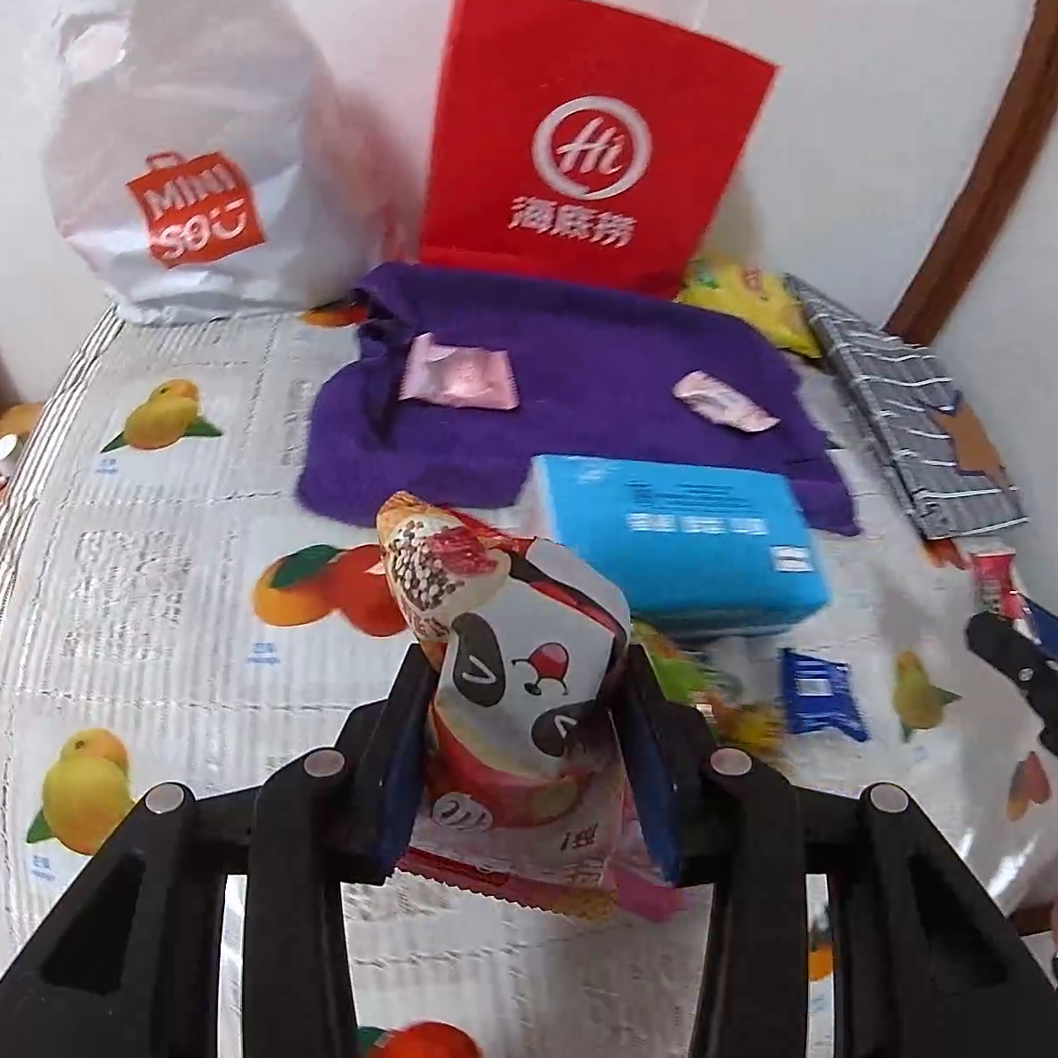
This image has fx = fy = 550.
Query: in the frame, does the white Miniso bag at x=211, y=180 sit left or right of the small pink packet at x=447, y=376?
Result: Left
Query: Measured from the camera, is the purple cloth at x=600, y=360 closer or farther than the white Miniso bag at x=211, y=180?
Result: Farther
Query: Ignoring left and right, is the small pink packet at x=447, y=376 up or down from the white Miniso bag at x=211, y=180 in the picture?
Result: Down
Query: Does the red paper bag at x=589, y=128 need to move down or up in the image so that it reaches the panda-print snack packet at x=521, y=627?
Result: Down
